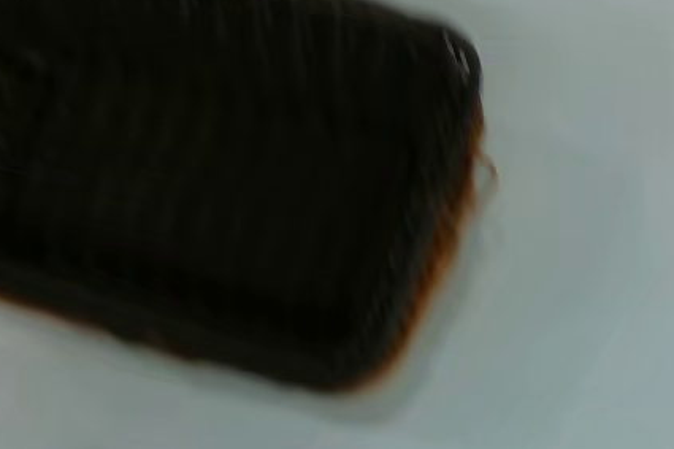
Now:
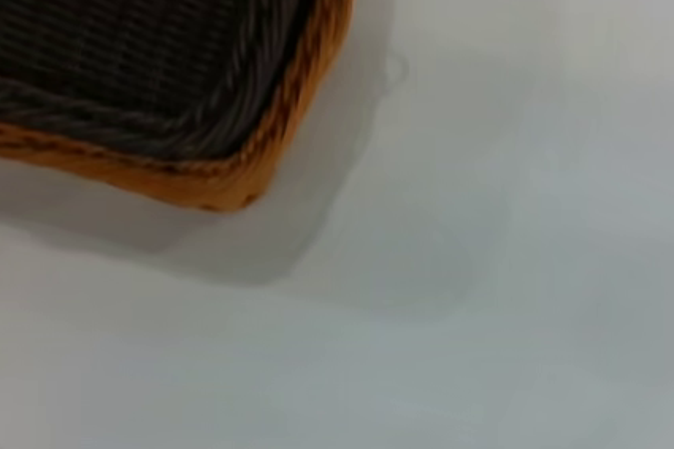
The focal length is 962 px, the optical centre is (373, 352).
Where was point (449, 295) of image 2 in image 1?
[533, 442]
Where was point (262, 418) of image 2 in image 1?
out of view
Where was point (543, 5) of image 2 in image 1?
[622, 179]
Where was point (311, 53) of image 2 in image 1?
[426, 275]
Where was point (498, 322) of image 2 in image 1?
out of view
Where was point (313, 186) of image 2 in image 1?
[419, 341]
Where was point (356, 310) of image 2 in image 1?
out of view
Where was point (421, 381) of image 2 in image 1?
out of view
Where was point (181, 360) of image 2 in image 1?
out of view
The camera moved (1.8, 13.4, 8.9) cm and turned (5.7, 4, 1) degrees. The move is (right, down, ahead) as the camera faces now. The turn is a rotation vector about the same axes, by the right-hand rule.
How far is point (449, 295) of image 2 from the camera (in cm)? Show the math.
Match in image 1: (533, 442)
Lens distortion: small
Without the rotation = (533, 442) rotated by (-5.7, -4, -1) degrees = (469, 536)
Disparity in y = 536 − 295 = 241 px
Pixels from centre = 536 − 352 = 184 px
Depth = (focal length × move down − pixels from centre × move ahead) ÷ disparity = (962 × 13.4 − 184 × 8.9) ÷ 241 = (12890.8 − 1637.6) ÷ 241 = 11253.2 ÷ 241 = 46.7 cm
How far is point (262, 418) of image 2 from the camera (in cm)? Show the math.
Match in image 1: out of view, so can't triangulate
Estimated depth ≈ 45.4 cm
